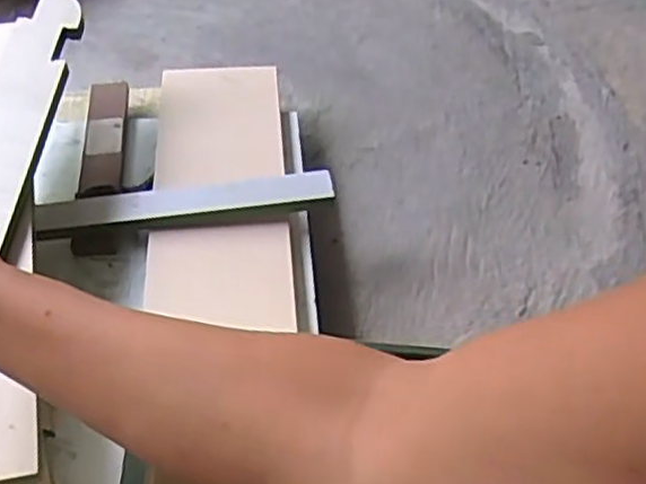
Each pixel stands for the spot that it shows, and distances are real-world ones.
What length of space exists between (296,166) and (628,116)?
0.39 m

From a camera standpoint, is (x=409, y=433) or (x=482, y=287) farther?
(x=482, y=287)

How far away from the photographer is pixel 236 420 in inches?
13.05

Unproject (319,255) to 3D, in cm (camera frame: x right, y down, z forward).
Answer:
(-0.6, 1.4, 84.4)

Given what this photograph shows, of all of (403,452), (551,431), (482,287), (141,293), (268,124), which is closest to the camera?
(551,431)

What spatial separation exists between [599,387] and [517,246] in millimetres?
623

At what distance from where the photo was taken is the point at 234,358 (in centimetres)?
34.1

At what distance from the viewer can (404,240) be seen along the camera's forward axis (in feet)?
2.85

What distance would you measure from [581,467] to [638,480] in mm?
15

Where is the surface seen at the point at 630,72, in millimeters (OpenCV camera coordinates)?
(373, -210, 1033)

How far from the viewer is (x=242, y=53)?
1.05 metres

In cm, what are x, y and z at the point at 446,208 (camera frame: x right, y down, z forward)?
(13.3, -3.8, 90.2)

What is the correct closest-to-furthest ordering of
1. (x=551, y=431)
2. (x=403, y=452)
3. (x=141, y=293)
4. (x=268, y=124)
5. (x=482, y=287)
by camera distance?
1. (x=551, y=431)
2. (x=403, y=452)
3. (x=141, y=293)
4. (x=482, y=287)
5. (x=268, y=124)

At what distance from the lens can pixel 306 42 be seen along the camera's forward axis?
107.2 cm

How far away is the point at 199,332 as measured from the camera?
35.6cm

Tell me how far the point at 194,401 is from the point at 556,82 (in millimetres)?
811

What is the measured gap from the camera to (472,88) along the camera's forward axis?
101.8cm

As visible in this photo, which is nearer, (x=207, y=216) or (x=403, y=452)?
(x=403, y=452)

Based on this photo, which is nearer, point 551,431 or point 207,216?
point 551,431

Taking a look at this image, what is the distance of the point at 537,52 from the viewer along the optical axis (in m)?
1.06

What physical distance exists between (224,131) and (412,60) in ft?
0.98

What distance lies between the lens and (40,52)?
0.75m

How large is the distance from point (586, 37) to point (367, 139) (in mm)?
335
